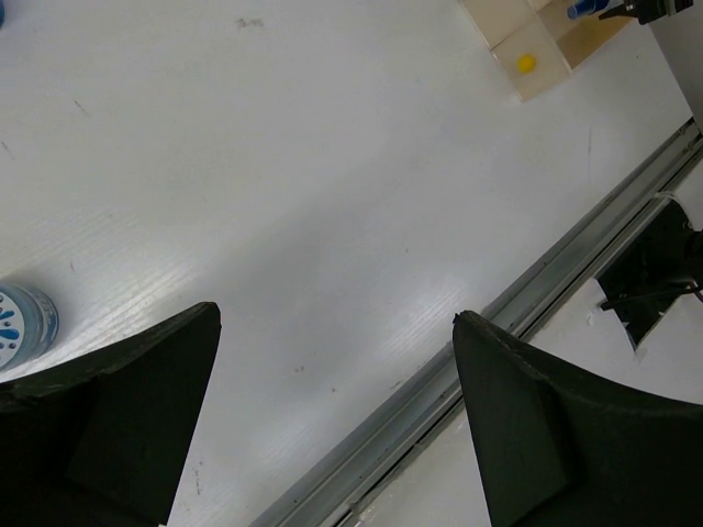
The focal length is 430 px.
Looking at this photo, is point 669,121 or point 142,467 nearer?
point 142,467

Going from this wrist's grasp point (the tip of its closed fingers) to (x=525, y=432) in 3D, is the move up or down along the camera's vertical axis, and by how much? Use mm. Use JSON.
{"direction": "down", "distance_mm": 17}

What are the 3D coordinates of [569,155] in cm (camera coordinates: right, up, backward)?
(28.3, 14.5, -55.5)

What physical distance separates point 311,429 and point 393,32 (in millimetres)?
427

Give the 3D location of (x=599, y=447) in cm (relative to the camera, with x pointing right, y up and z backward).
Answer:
(3.6, -2.6, -6.1)

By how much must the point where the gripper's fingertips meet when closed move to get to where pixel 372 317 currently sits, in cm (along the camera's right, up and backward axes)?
(2.8, -3.4, -28.9)

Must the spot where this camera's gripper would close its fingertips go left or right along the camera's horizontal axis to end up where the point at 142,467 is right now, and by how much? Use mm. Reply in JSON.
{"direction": "left", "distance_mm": 42}

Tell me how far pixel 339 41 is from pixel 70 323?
368 mm

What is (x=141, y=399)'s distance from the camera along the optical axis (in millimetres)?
97

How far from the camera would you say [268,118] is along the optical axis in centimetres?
41.5

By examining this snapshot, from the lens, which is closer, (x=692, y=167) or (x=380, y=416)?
(x=380, y=416)

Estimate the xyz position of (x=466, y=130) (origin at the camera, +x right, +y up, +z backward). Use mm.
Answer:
(133, 159, -498)

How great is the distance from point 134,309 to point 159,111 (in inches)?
6.88

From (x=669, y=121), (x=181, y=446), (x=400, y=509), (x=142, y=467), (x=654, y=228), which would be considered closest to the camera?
(x=142, y=467)

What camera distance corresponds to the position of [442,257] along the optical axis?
473mm

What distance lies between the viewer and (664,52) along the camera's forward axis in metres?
0.653

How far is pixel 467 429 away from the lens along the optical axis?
18.08 inches

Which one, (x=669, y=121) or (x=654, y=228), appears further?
(x=669, y=121)

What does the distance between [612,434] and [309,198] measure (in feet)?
1.260

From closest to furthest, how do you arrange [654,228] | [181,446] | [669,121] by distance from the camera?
[181,446] → [654,228] → [669,121]

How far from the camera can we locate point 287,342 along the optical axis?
405 millimetres

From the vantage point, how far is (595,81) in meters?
0.583

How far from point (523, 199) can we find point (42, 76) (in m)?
0.498

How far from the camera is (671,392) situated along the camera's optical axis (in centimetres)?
59.1

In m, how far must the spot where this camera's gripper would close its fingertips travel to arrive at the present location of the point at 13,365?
0.255

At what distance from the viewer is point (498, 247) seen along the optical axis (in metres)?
0.502

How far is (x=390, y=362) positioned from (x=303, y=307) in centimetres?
10.8
